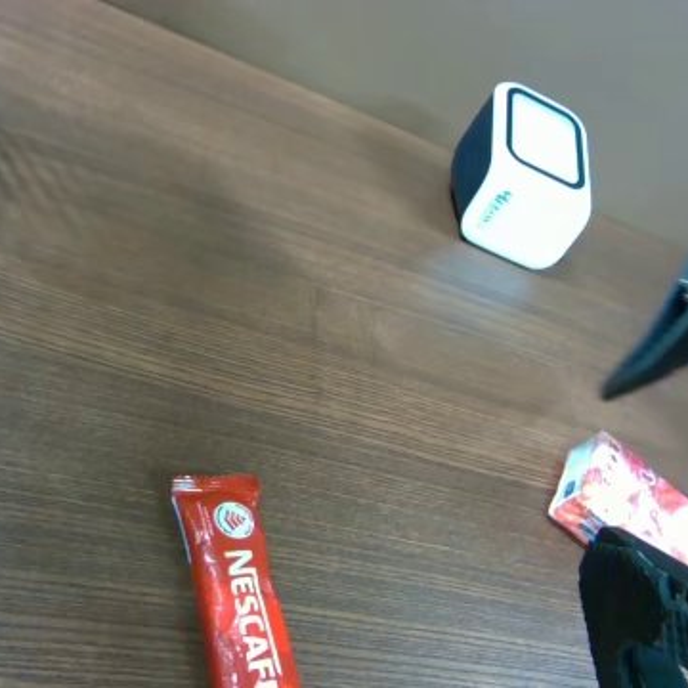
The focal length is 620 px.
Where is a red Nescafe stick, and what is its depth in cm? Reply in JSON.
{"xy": [251, 646], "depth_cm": 19.0}
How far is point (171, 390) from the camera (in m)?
0.262
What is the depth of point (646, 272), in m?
0.587
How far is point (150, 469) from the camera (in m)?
0.234
